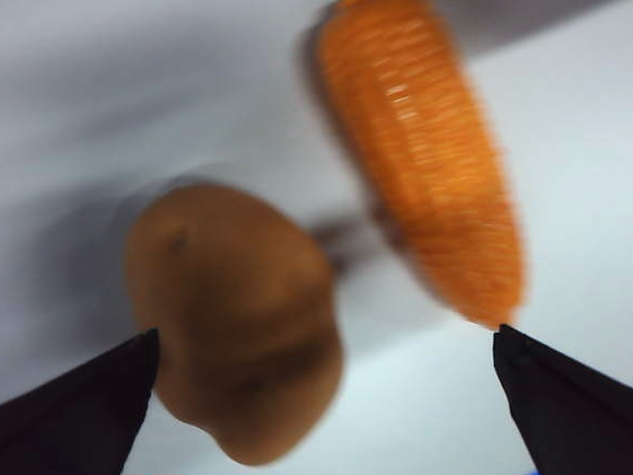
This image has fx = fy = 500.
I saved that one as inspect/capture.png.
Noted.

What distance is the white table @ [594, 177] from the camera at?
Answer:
0.231 m.
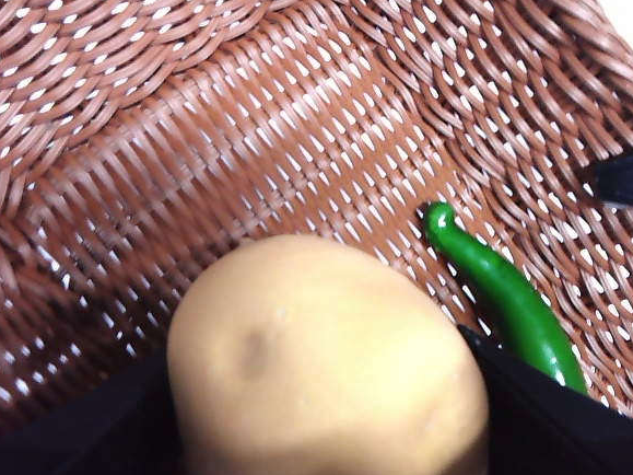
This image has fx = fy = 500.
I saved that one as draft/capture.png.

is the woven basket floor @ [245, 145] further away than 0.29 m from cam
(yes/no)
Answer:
No.
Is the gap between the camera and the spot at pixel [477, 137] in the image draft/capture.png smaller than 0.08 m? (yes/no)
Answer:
No.
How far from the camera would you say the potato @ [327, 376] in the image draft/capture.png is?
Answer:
0.080 m.
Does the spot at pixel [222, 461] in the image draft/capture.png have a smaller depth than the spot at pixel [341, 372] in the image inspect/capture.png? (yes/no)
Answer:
Yes.
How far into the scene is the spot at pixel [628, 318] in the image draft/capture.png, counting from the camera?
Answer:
0.187 m.
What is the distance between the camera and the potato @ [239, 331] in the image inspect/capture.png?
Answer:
0.153 m.
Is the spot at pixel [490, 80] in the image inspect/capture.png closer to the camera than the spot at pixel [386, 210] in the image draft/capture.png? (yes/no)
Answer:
No.
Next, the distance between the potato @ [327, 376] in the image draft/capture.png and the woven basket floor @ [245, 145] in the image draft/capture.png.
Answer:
0.114 m.
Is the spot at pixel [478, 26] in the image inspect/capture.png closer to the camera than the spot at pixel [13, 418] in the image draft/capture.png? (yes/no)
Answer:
No.
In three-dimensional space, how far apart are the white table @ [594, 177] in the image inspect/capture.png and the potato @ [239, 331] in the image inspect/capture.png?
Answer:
0.181 m.
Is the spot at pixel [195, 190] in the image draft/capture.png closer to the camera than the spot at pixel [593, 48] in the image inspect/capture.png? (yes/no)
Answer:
Yes.
